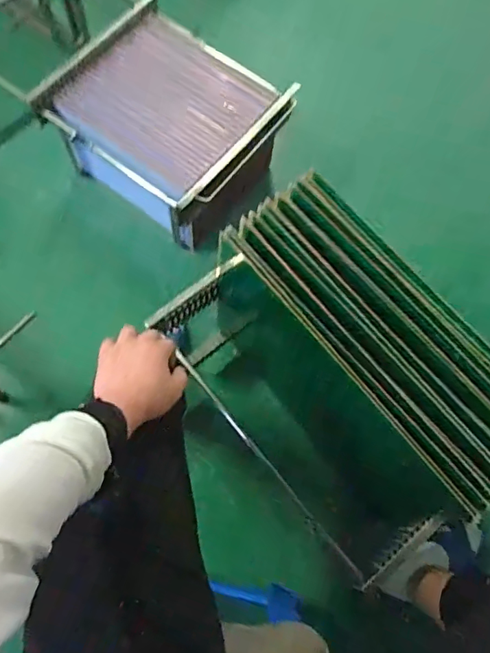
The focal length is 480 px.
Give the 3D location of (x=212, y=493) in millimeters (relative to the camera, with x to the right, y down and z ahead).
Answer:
(-59, 303, 861)

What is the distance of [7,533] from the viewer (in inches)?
12.12

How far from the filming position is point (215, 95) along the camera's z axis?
1132 millimetres

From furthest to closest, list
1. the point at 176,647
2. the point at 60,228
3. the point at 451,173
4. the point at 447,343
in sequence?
1. the point at 451,173
2. the point at 60,228
3. the point at 447,343
4. the point at 176,647

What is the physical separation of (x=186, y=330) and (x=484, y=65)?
1.468m

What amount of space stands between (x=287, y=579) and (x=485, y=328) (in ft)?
4.418

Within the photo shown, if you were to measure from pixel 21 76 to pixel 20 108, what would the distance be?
0.082 metres

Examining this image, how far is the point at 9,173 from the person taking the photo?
130.5cm

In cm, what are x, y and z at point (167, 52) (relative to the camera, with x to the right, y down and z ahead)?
(-17.8, -62.8, 114.4)

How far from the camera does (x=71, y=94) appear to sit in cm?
111.8

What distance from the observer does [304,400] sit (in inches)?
42.85

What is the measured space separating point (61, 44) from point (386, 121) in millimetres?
1322

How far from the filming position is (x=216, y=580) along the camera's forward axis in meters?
0.839

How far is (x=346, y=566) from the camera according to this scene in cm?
80.9

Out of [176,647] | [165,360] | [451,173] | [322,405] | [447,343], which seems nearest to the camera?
[176,647]

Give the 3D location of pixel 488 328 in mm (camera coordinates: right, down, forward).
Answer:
(896, 9, 1798)

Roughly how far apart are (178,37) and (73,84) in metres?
0.270

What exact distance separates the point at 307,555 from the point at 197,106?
0.983 m

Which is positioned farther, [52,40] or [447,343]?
[52,40]

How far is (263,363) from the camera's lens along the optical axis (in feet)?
3.706

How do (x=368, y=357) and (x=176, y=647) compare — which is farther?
(x=368, y=357)

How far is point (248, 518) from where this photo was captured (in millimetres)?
856

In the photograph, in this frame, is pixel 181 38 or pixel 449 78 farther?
pixel 449 78
